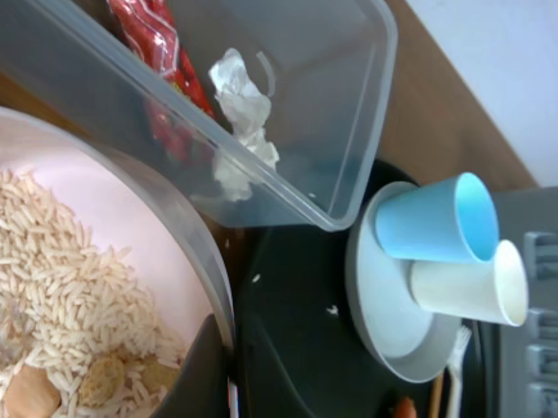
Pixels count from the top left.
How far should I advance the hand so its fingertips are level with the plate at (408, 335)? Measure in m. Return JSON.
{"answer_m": 0.231}
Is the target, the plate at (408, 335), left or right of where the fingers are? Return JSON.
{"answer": "right"}
